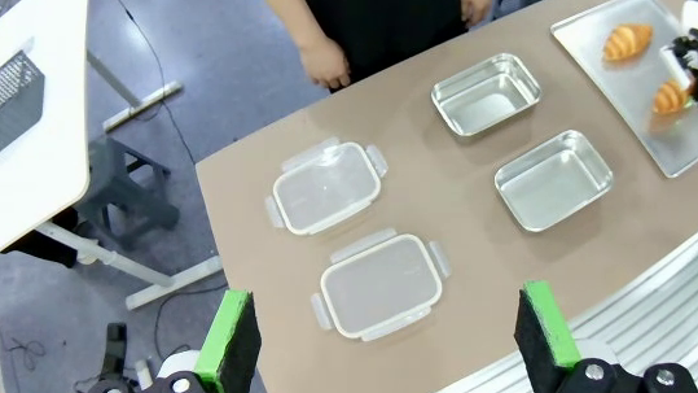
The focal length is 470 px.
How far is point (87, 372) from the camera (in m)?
1.677
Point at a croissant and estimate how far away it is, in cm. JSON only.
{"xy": [628, 40], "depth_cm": 85.4}
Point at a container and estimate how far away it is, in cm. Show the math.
Position in the image: (496, 90)
Opposite edges: (443, 116), (530, 73)
Size in pixels = √((530 − 443)² + (116 − 73)²) = 97 px
Actual size ≈ 18.7 cm
Depth = focal length × actual size / size in pixels = 470 × 18.7 / 97 = 90.6 cm
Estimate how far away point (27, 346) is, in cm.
176.0
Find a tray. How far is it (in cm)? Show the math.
Position in the image: (562, 174)
Opposite edges: (535, 148), (573, 212)
Size in pixels = √((573 − 535)² + (212 − 148)²) = 74 px
Actual size ≈ 13.0 cm
Depth = focal length × actual size / size in pixels = 470 × 13.0 / 74 = 82.6 cm
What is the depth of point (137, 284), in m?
1.832
